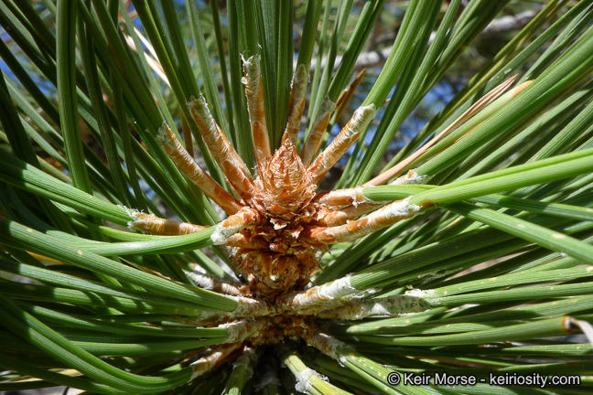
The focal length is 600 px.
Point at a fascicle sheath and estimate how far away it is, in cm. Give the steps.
Pixel: (365, 223)
Edge pixels: (311, 239), (418, 206)
Size in the image = √((418 − 311)² + (239 − 206)²) = 112 px
Real size ≈ 1.8 cm
Depth = focal length × real size / size in the image = 600 × 1.8 / 112 = 9.6 cm
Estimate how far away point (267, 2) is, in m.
0.107
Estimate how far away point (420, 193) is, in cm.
8.2
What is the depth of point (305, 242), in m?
0.110
